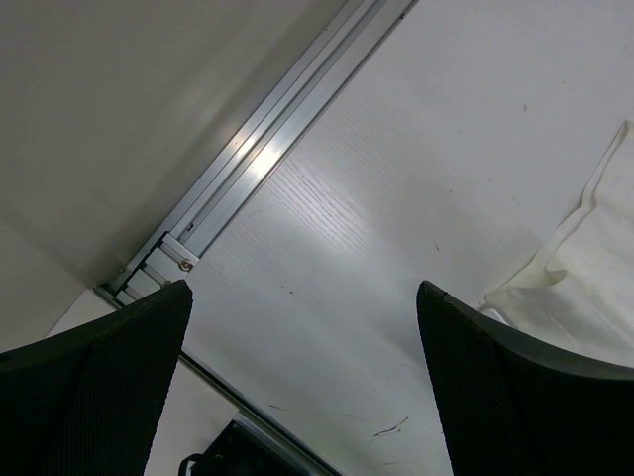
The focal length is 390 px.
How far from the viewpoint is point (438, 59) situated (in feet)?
1.30

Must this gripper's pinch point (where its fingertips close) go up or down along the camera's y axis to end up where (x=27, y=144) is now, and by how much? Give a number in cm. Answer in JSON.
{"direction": "up", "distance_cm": 6.5}

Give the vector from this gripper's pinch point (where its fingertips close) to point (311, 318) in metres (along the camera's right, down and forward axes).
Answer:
(0.000, 0.062, 0.249)

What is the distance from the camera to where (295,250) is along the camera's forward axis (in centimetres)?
39.6

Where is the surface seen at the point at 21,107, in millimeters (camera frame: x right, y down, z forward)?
(-135, -61, 176)

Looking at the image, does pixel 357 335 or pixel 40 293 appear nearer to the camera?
pixel 40 293

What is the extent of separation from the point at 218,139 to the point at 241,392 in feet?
0.85

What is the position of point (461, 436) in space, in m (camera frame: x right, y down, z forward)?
(0.037, 0.051, 0.100)

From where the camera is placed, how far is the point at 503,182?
0.40 metres

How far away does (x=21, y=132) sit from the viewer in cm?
18.4

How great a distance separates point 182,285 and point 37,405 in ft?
0.25

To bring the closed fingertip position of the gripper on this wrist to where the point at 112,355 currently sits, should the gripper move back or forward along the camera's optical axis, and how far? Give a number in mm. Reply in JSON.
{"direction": "back", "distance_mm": 58}

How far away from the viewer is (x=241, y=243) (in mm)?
393

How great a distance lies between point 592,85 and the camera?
15.83 inches

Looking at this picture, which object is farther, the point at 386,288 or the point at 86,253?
the point at 386,288

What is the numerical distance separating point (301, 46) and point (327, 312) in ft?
0.91

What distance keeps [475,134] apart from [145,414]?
0.39 metres

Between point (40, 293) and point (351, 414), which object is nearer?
point (40, 293)

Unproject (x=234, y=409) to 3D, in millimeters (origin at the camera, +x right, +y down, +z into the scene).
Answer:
(-83, 168, 390)

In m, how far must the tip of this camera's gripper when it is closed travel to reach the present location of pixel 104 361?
0.07

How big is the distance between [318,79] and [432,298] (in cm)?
33.7

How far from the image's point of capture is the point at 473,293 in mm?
404

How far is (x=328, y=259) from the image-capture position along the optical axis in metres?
0.40

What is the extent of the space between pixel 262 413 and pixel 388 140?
0.31 metres

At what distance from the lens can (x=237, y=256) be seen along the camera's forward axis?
39.4 centimetres
